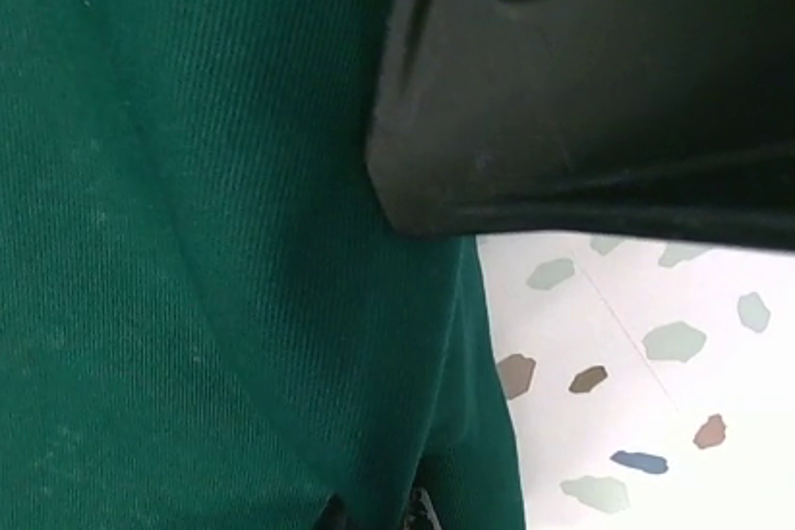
What is the projected distance from the fingertips to the green cloth at (x=117, y=318) along the approach direction?
approx. 30 mm
Which direction and how far sideways to align the fingertips with the green cloth at (x=117, y=318)?
left: 55 mm
